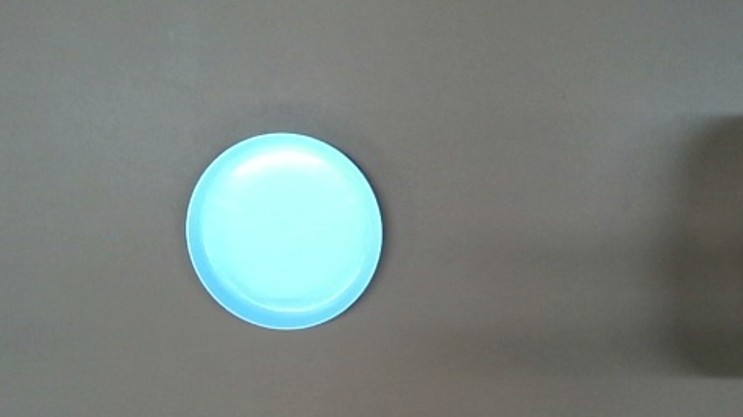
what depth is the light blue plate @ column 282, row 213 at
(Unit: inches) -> 23.1 in.
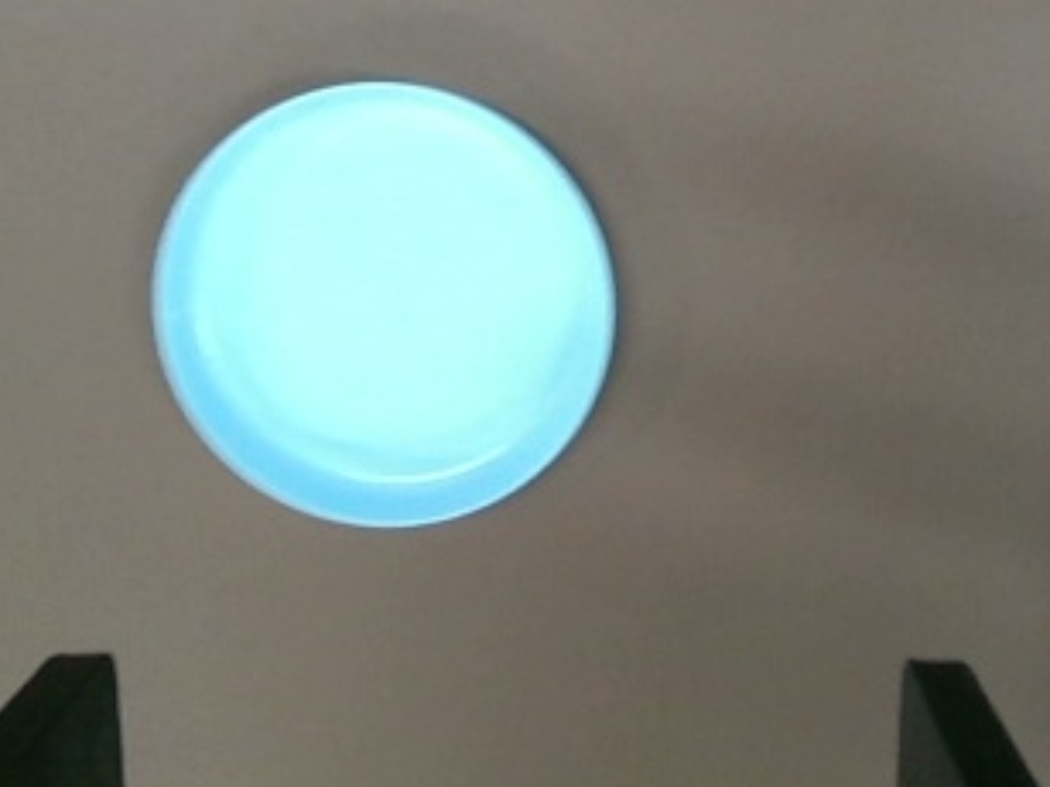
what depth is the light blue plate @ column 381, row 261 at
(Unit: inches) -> 21.8 in.
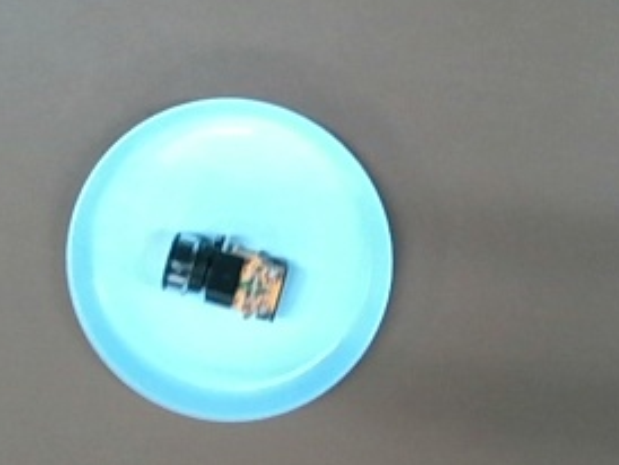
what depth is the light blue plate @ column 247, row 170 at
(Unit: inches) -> 19.8 in.
